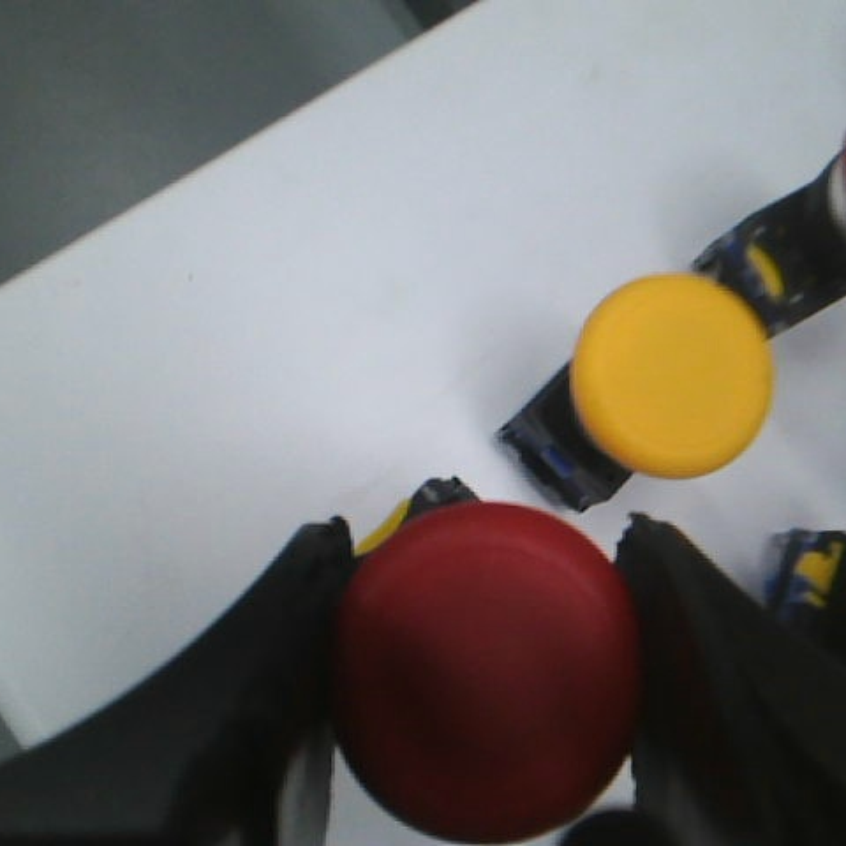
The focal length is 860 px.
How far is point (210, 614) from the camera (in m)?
0.209
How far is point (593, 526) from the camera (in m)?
0.228
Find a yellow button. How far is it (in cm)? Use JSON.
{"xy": [674, 362], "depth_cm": 15.8}
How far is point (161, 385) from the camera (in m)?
0.216
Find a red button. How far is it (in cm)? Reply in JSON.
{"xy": [489, 653], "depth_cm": 10.3}
